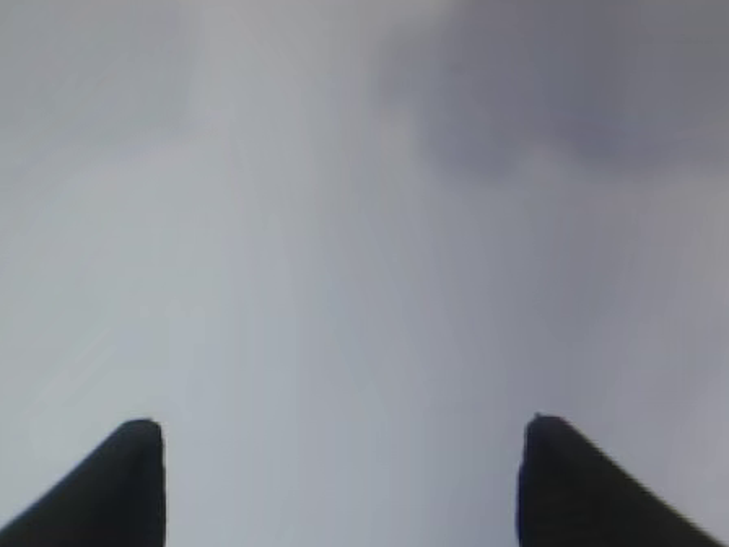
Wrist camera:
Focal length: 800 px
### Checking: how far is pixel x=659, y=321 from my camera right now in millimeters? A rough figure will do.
approx. 280 millimetres

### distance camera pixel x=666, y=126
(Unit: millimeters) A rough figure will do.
approx. 270 millimetres

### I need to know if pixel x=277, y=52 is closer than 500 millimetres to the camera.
yes

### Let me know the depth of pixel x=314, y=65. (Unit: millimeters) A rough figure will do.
approx. 260 millimetres

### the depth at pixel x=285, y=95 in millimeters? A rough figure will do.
approx. 261 millimetres

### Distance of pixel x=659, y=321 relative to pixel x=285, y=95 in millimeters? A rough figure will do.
approx. 148 millimetres

